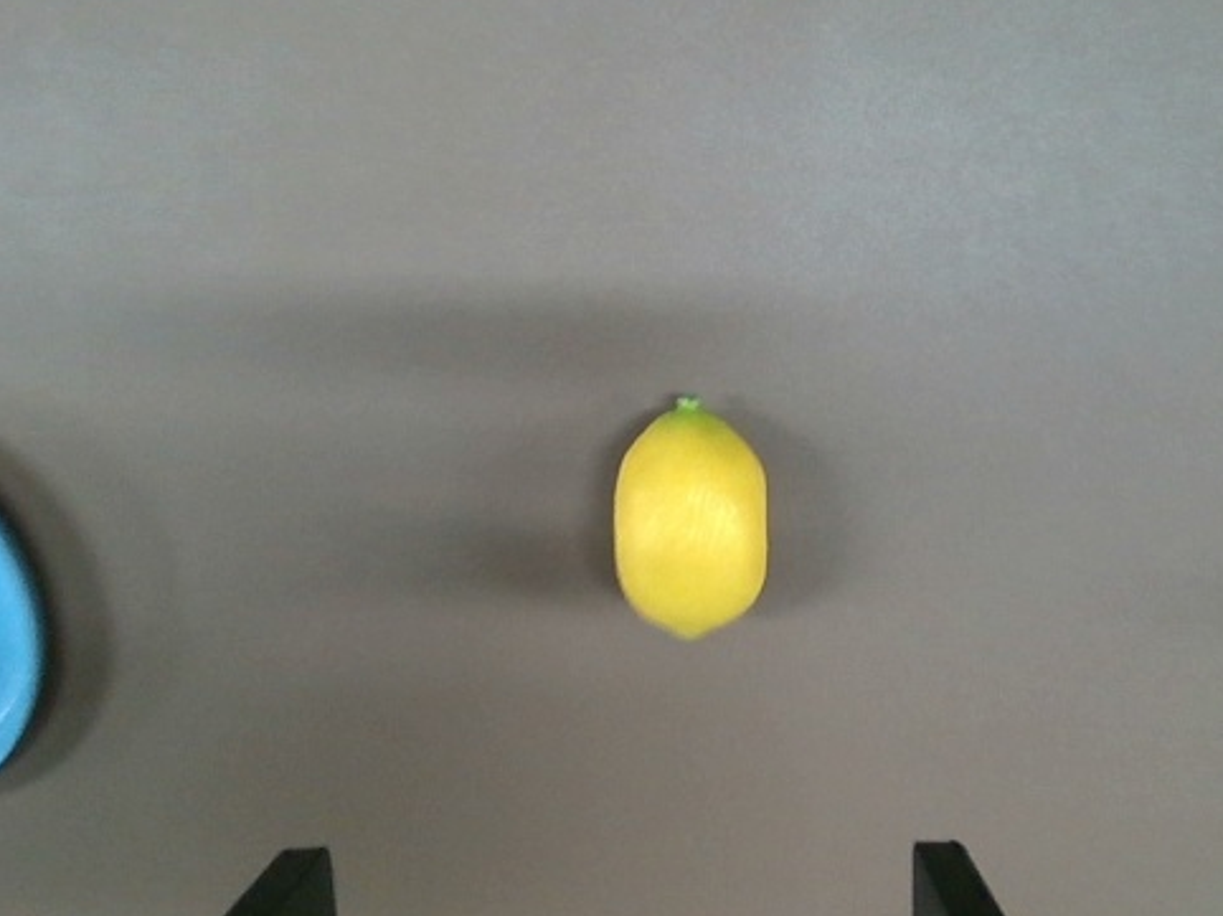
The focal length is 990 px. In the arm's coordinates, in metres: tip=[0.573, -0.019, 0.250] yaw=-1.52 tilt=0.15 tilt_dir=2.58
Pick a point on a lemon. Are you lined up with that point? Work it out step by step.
Lemon: at (688, 506)
Going straight down, the gripper lands at: (703, 530)
Offset right in the image: about -0.006 m
Offset up in the image: about 0.009 m
Image right, in the arm's axes = (cos(yaw), sin(yaw)) = (cos(-1.52), sin(-1.52)) = (0.051, -0.999)
Image up, in the arm's axes = (-sin(yaw), cos(yaw)) = (0.999, 0.051)
Move = offset right * image right + offset up * image up = -0.006 * (0.051, -0.999) + 0.009 * (0.999, 0.051) = (0.009, 0.006) m
Target = tip + move = (0.573, -0.019) + (0.009, 0.006) = (0.582, -0.013) m
Length of the move = sqrt(0.009^2 + 0.006^2) = 0.011 m
Lined up (within 0.02 m)? 0.011 < 0.02, so yes
